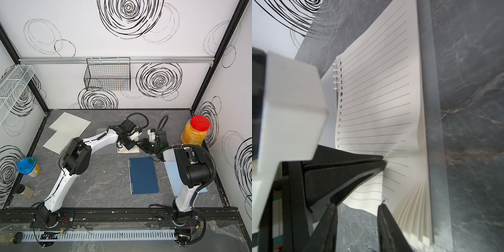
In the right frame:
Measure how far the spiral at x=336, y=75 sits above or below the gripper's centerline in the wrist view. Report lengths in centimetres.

up: 5.2

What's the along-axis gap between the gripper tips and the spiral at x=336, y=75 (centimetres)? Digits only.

20.1

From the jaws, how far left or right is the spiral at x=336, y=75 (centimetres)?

left: 3.9

